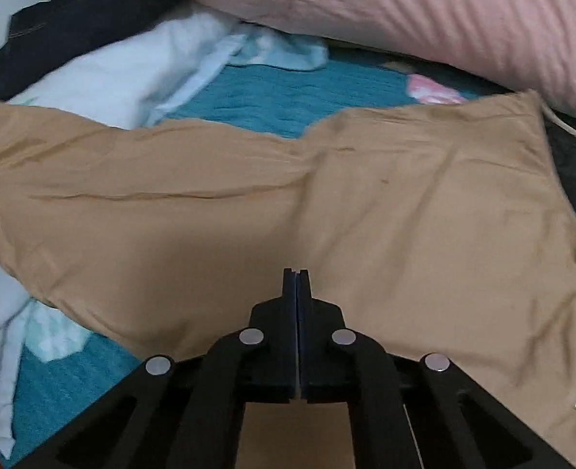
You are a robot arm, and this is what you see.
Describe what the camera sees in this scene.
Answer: A large piece of tan clothing or cloth is spread over a teal surface with pale and pink patterned patches. White, black and pink fabric items lie around its edges. A dark two-part gripper with round silver fasteners reaches in from the bottom.
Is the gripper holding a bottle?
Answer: No, it is not holding a bottle.
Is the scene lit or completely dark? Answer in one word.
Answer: Lit
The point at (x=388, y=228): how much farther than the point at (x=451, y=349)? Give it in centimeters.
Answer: 3.2 centimetres.
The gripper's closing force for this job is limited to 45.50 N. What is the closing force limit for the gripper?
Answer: 45.50 N
